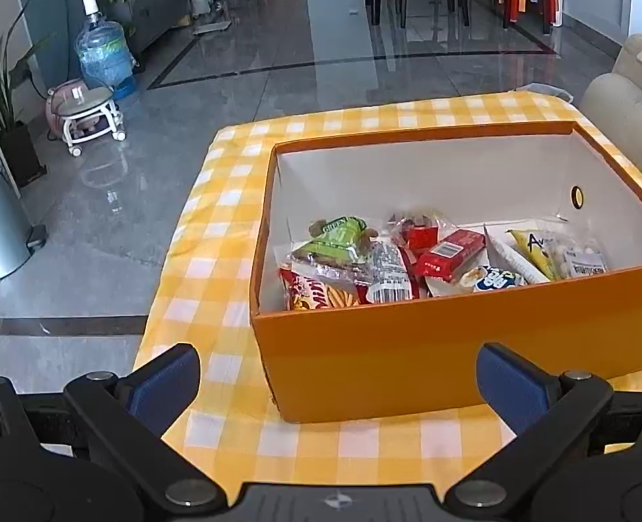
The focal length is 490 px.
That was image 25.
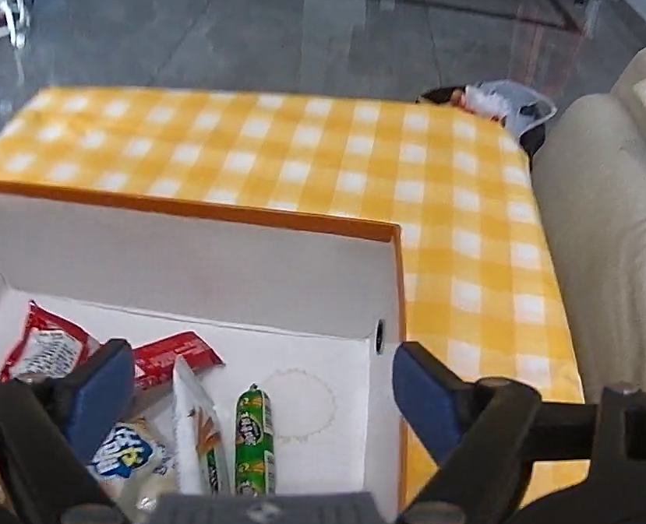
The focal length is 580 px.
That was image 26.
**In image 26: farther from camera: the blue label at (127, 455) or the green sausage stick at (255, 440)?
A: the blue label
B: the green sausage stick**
B

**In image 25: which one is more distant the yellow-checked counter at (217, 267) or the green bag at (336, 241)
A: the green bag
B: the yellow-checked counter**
B

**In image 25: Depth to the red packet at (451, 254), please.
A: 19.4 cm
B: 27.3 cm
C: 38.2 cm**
C

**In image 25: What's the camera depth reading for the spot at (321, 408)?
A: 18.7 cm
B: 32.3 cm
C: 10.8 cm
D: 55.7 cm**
B

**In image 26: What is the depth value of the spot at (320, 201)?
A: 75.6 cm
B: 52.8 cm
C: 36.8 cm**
B

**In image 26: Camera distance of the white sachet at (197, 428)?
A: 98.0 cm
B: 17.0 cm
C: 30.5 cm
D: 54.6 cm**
C

